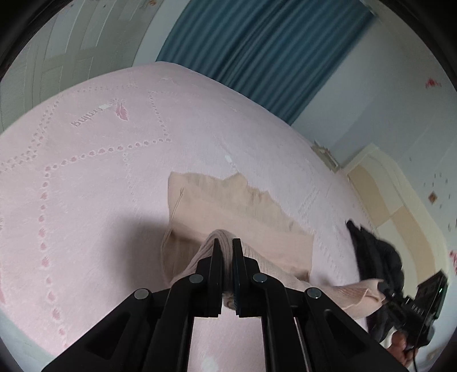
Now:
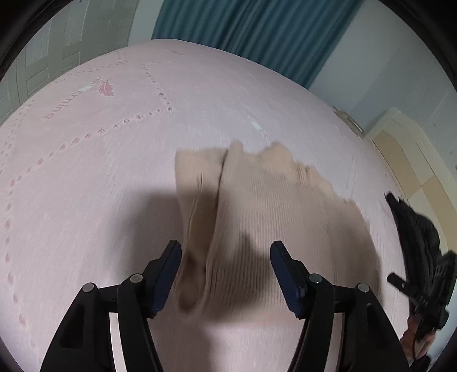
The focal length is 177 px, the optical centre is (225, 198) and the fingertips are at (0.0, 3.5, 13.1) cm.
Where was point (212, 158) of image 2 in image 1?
[192, 179]
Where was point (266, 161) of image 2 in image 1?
[227, 185]
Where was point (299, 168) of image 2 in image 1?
[254, 193]
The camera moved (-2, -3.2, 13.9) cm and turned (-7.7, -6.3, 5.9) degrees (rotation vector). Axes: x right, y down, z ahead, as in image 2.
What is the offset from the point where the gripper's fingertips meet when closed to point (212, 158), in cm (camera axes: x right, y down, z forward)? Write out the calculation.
In image 1: (192, 179)
Lens distortion: small
With the camera's turn undone = (192, 179) rotated by (7.7, 6.3, -5.9) degrees = (208, 157)
Shift in x = 208 - 212 = -4 px, too small to triangulate
Depth: about 23.9 cm
Right of the camera = (x - centre x) * depth / focal length = (212 - 225) * 23.9 / 177 = -1.8 cm
Down from the camera = (y - centre y) * depth / focal length = (158 - 198) * 23.9 / 177 = -5.4 cm
From the fingertips = (right, down, depth) - fingertips = (-1.8, -5.4, 23.9) - (0.0, 3.5, 13.1) = (-1.8, -8.9, 10.8) cm
Between the fingers? no
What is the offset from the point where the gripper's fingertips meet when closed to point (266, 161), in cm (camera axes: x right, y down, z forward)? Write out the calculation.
In image 1: (227, 185)
Lens distortion: small
With the camera's turn undone = (227, 185) rotated by (7.7, 6.3, -5.9) degrees = (244, 159)
Shift in x = 244 - 266 = -22 px
Pixels from centre = 244 - 225 = 19 px
Depth = (focal length * move right - pixels from centre * move ahead) / shift = (177 * (-2) - 19 * 13.9) / (-22) = (-354 - 264.1) / (-22) = -618.1 / (-22) = 28.1 cm
Right of the camera: about 6.6 cm
Down from the camera: about -6.1 cm
From the fingertips = (right, down, depth) - fingertips = (6.6, -6.1, 28.1) - (0.0, 3.5, 13.1) = (6.6, -9.6, 15.0) cm
Between the fingers? no
